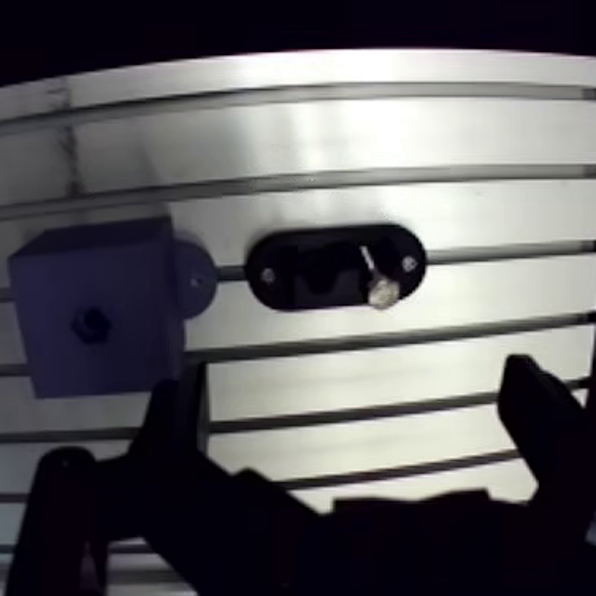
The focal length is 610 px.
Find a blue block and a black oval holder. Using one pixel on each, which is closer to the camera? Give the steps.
Blue block: at (97, 309), depth ≈ 29.0 cm
Black oval holder: at (295, 270), depth ≈ 33.9 cm
Compare the depths: 29.0 < 33.9
Closer: blue block
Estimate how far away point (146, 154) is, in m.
0.328
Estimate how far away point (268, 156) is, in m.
0.330
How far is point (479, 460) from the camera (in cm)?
40.2
